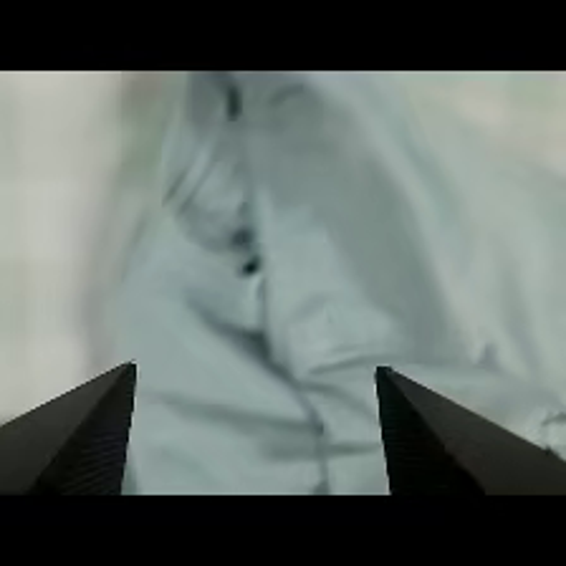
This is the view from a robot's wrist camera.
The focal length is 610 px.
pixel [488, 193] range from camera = 38cm
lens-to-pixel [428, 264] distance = 36cm
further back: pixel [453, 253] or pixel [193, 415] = pixel [453, 253]
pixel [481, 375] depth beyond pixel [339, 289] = 6cm
